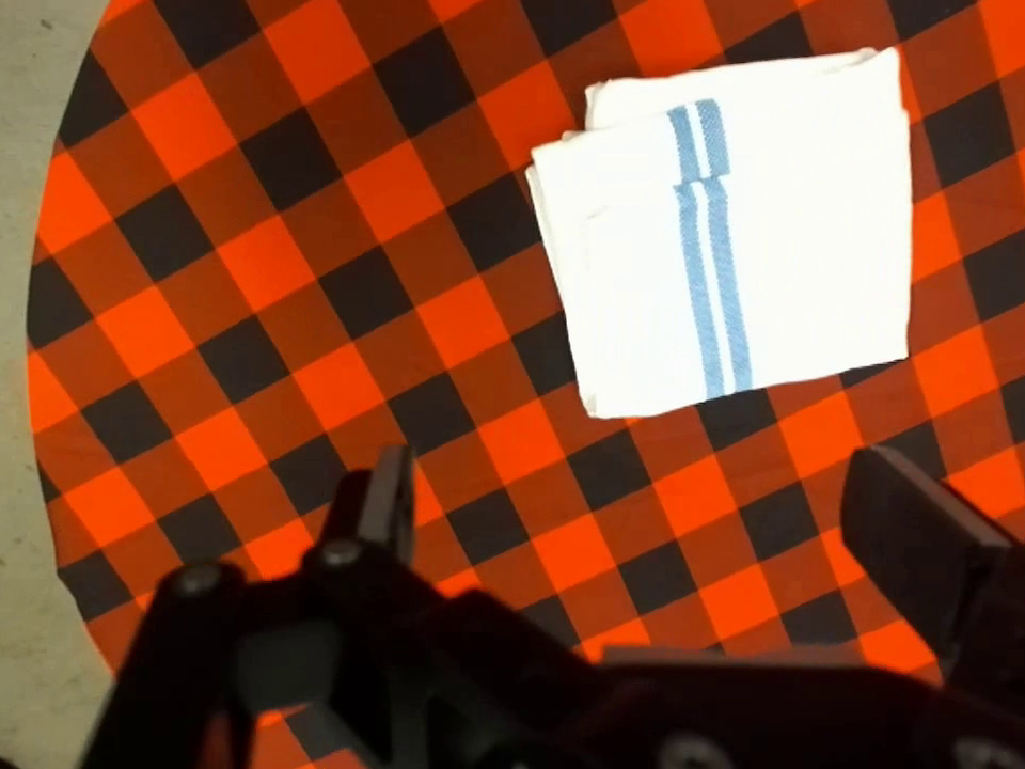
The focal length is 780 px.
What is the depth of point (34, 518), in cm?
134.2
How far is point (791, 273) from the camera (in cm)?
39.2
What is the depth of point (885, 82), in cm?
36.0
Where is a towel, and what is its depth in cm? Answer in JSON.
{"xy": [726, 209], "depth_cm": 38.3}
